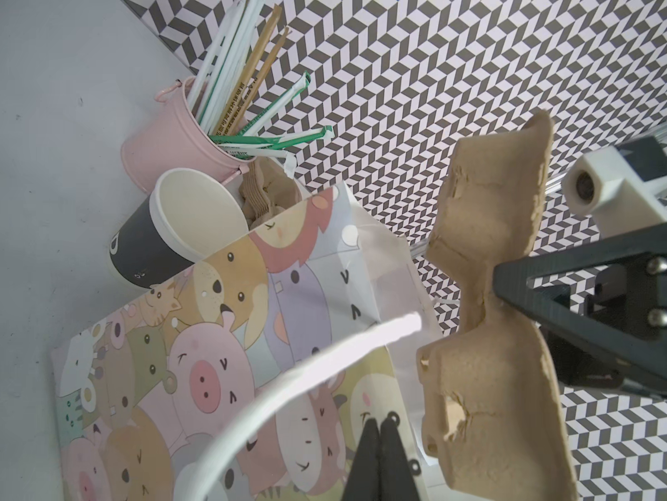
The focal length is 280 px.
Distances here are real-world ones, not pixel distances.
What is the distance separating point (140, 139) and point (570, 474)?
456mm

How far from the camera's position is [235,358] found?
14.2 cm

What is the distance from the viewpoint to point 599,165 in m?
0.161

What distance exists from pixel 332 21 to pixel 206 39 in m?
0.215

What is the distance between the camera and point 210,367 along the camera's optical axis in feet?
0.495

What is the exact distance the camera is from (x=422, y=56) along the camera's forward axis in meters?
0.553

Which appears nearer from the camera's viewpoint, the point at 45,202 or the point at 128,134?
the point at 45,202

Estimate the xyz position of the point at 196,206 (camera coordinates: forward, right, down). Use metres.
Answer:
(0.317, -0.138, -0.040)

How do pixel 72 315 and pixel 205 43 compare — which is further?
pixel 205 43

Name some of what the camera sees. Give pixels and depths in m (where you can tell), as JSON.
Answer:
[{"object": "white handle", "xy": [310, 368]}, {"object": "lidless dark cup", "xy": [168, 234], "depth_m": 0.256}, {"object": "cartoon-printed paper bag", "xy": [246, 325], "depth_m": 0.141}, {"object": "tan pulp cup carrier", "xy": [493, 217], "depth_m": 0.149}]

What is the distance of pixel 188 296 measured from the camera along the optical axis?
0.166 meters

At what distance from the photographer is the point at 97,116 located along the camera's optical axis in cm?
37.5

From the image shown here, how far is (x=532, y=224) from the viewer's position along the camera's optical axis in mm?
132

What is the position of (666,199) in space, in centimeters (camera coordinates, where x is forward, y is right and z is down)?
(15.3, 21.5, -3.3)

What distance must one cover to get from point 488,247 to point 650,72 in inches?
33.13

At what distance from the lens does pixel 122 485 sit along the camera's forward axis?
18.1 centimetres

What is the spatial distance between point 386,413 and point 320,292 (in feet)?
0.165
